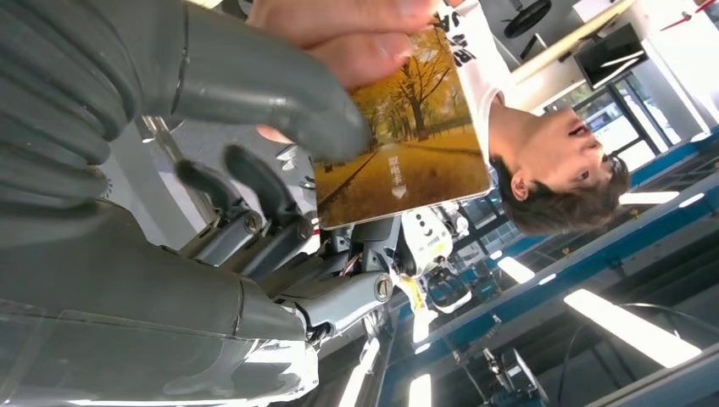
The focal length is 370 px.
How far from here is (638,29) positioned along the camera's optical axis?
93.51 inches

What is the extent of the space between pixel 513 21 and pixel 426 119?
275.1 cm

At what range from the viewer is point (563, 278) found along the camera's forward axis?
365.9 cm

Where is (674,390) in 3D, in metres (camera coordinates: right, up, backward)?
(1.674, -0.966, -1.919)

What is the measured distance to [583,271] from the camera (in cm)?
364.6

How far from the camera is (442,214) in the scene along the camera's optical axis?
203.0cm

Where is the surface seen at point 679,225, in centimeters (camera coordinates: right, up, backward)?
(303.9, -16.2, -342.0)

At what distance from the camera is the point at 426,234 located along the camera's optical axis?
1876 mm

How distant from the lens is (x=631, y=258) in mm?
3535

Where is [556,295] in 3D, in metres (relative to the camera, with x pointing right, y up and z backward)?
(2.025, -0.893, -3.705)

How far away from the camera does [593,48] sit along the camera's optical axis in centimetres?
249.8

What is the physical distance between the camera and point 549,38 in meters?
2.37

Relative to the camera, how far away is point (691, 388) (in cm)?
189.1
